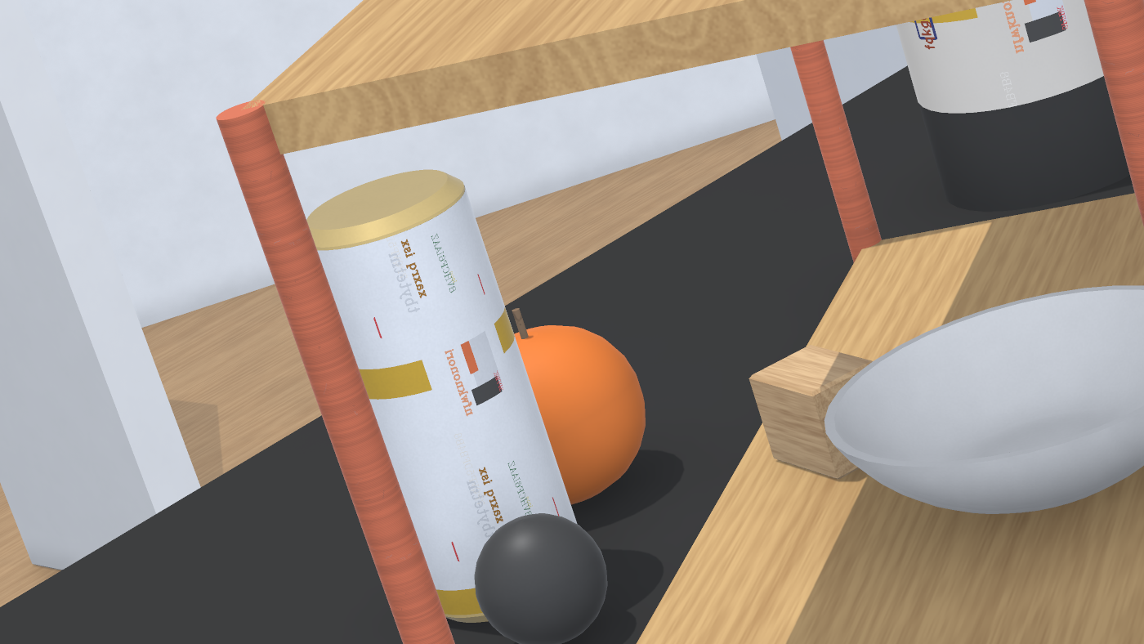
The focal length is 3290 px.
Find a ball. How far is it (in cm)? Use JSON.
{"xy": [540, 579], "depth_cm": 96.3}
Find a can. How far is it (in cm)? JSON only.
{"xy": [439, 368], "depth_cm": 98.6}
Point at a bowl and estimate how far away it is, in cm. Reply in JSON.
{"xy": [1005, 404], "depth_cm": 99.8}
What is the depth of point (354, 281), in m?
0.979
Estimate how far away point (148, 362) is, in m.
3.480
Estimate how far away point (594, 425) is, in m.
1.058
